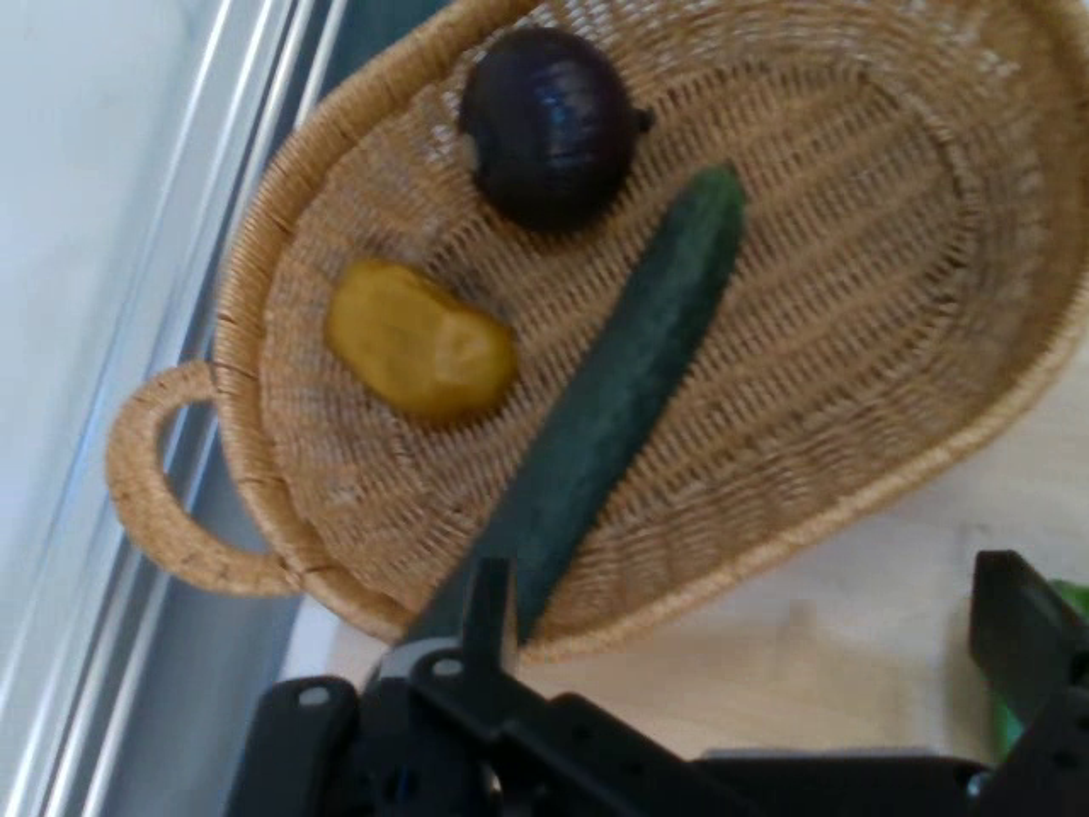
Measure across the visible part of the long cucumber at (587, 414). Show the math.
Actual size ≈ 3.6 cm
Edge pixels: (559, 397), (640, 447)
Size in the image = √((640 − 559)² + (447 − 397)²) = 95 px
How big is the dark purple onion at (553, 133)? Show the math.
Actual size ≈ 7.7 cm
Edge pixels: (472, 69), (620, 187)
Size in the image = √((620 − 472)² + (187 − 69)²) = 189 px
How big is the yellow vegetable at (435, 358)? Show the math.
Actual size ≈ 8.8 cm
Edge pixels: (332, 295), (502, 399)
Size in the image = √((502 − 332)² + (399 − 295)²) = 199 px
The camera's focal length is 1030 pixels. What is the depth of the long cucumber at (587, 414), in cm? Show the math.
Distance = focal length × actual size ÷ size in the image = 1030 × 3.6 ÷ 95 = 39.0 cm
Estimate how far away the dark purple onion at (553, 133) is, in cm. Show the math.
Distance = focal length × actual size ÷ size in the image = 1030 × 7.7 ÷ 189 = 42.0 cm
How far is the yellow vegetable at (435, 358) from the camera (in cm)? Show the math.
Distance = focal length × actual size ÷ size in the image = 1030 × 8.8 ÷ 199 = 45.5 cm
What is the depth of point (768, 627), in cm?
41.4
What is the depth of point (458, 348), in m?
0.429
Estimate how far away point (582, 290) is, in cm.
46.6
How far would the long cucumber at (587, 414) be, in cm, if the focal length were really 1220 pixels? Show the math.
Distance = focal length × actual size ÷ size in the image = 1220 × 3.6 ÷ 95 = 46.2 cm
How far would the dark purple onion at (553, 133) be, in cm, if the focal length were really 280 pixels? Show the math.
Distance = focal length × actual size ÷ size in the image = 280 × 7.7 ÷ 189 = 11.4 cm
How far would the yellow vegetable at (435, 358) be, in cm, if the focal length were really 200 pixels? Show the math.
Distance = focal length × actual size ÷ size in the image = 200 × 8.8 ÷ 199 = 8.8 cm
